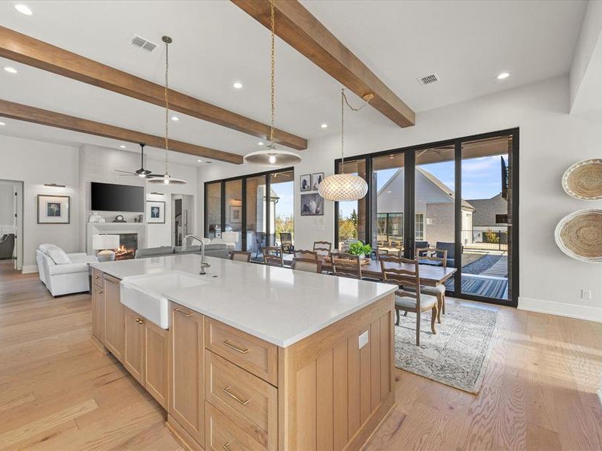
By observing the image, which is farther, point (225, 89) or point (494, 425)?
point (225, 89)

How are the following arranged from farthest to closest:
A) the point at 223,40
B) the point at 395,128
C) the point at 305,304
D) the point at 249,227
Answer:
the point at 249,227
the point at 395,128
the point at 223,40
the point at 305,304

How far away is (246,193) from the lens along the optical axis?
28.3 feet

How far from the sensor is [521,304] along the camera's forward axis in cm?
422

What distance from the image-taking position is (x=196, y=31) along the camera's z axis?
9.22 ft

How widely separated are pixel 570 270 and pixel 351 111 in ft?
12.7

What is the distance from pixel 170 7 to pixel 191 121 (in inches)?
124

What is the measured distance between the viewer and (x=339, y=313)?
4.53ft

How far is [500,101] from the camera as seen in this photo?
14.4 feet

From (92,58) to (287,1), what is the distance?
2.54 m

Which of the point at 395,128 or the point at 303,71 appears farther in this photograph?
the point at 395,128

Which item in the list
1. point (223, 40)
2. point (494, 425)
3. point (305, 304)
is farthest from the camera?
point (223, 40)

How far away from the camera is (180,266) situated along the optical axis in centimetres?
273

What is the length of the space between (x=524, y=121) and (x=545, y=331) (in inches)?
112

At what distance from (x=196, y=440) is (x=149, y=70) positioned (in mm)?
4003

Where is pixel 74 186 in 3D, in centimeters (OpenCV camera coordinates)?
(-619, -108, 734)

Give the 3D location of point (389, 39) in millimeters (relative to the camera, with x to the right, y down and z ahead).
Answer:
(933, -1991, 3073)

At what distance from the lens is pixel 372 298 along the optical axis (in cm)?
167

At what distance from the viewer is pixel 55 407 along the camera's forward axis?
185cm

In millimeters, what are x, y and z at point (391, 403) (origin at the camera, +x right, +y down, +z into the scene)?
(608, 1209, 1954)

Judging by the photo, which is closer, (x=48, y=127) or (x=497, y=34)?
(x=497, y=34)

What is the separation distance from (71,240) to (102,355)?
21.2 feet

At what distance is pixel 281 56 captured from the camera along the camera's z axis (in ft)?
10.9
